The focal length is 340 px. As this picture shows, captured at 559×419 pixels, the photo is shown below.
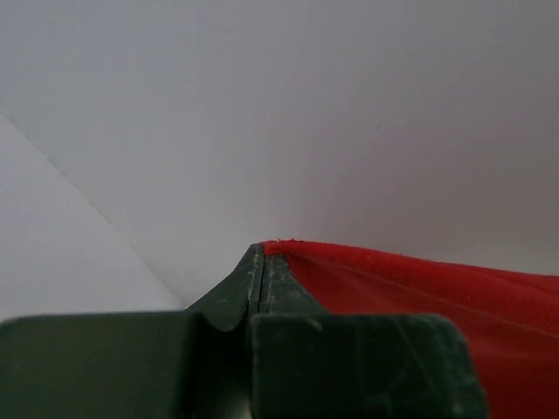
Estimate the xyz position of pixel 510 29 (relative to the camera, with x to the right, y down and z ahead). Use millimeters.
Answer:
(161, -130, 238)

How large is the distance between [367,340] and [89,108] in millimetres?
350

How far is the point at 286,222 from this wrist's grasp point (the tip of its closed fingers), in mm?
273

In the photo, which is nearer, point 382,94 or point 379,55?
point 379,55

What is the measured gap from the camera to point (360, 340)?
0.03 metres

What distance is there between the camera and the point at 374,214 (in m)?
0.40

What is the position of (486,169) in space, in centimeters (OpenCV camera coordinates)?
(20.1, -4.4, 33.4)

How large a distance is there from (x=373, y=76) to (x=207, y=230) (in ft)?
0.91

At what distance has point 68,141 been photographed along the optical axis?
0.34m

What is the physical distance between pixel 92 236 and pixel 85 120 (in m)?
0.16

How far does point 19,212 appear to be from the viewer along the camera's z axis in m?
0.33

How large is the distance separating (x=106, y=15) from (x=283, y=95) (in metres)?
0.14

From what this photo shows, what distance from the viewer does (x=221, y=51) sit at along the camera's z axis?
26.3cm

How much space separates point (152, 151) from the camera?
346 millimetres

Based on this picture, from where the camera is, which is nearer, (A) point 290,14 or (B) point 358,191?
(A) point 290,14

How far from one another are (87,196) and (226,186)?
174mm

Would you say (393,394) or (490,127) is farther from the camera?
(490,127)

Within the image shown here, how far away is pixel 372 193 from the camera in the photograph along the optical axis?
0.37 meters

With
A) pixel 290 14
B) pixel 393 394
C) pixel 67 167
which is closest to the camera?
pixel 393 394

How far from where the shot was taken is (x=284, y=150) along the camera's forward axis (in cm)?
33.4

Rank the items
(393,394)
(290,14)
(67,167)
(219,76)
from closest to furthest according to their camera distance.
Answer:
(393,394)
(290,14)
(219,76)
(67,167)

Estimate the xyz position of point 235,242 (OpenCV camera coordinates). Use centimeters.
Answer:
(-6.3, 3.8, 46.4)

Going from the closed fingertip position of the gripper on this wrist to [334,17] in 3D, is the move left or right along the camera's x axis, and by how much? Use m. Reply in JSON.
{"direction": "right", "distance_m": 0.043}

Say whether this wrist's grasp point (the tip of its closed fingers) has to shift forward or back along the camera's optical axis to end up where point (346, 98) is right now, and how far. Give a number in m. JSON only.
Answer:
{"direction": "forward", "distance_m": 0.137}

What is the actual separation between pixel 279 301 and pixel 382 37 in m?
0.23

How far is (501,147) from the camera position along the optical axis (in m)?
0.31

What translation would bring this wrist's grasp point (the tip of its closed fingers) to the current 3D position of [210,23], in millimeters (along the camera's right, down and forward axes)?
(-47, -156, 99)
